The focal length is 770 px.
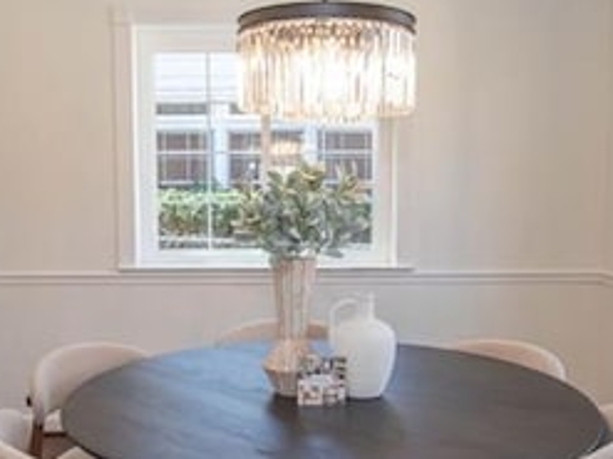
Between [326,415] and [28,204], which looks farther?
[28,204]

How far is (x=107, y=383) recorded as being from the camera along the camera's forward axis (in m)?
2.23

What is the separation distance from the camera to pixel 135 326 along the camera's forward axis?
3.97 meters

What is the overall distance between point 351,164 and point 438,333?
1.00m

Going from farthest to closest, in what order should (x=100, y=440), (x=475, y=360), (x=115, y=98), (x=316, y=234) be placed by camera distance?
(x=115, y=98) > (x=475, y=360) > (x=316, y=234) > (x=100, y=440)

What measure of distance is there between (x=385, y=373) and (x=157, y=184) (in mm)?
2271

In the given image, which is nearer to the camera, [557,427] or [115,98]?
[557,427]

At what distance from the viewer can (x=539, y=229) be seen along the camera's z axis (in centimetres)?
405

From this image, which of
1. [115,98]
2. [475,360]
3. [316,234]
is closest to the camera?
[316,234]

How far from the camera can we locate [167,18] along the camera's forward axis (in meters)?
3.87

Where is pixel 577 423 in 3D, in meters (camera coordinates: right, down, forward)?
(0.67, 0.48, 1.92)

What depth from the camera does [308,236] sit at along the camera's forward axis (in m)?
2.08

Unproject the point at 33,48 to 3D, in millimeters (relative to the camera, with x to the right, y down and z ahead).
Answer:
(-1380, -912, 3855)

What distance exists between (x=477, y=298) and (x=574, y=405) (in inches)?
79.3

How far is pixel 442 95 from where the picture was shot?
3.96 metres

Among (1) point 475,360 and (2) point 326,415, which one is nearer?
(2) point 326,415

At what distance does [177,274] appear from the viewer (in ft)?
13.0

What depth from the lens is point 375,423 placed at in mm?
1922

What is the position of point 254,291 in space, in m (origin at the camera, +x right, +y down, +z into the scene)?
(-0.27, 0.32, 3.97)

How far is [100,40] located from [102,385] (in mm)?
2216

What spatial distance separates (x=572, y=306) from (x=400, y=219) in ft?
3.34

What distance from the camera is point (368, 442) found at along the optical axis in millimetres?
1776

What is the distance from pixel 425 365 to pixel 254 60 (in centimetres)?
109
